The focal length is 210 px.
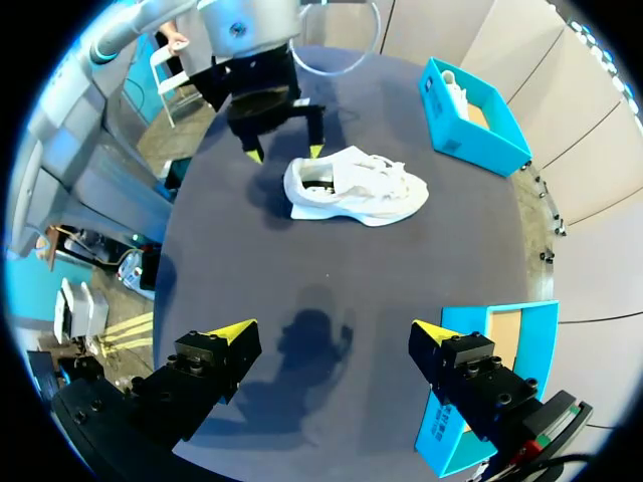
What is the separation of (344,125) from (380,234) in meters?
0.307

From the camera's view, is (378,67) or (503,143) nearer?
(503,143)

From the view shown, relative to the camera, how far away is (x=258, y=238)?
40.2 centimetres

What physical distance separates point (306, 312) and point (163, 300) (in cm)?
33.7

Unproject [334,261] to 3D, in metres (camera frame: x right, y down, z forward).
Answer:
(-0.003, 0.027, 0.402)

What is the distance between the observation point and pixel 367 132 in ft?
1.592

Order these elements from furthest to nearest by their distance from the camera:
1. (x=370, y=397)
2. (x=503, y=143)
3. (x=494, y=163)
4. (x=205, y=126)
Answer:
(x=205, y=126)
(x=494, y=163)
(x=503, y=143)
(x=370, y=397)

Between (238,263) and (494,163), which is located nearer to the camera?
(238,263)

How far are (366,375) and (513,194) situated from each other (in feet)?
2.236

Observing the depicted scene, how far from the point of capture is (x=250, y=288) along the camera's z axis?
1.240 feet

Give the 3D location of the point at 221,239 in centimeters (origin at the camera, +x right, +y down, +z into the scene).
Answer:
(-23.7, -1.6, 39.5)

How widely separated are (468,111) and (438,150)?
34.2cm

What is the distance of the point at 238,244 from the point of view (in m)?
0.396

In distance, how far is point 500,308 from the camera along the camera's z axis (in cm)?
26.0

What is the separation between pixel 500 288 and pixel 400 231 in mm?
321

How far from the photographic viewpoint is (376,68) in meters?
0.583

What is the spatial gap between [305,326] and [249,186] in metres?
0.318

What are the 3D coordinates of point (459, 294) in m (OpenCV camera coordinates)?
(0.275, 0.106, 0.404)

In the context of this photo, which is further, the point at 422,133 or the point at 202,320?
the point at 422,133

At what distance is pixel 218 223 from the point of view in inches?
15.84

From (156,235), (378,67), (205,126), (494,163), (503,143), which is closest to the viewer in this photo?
(503,143)

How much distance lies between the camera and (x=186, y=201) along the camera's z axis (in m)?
0.408

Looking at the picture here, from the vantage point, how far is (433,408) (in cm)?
31.1
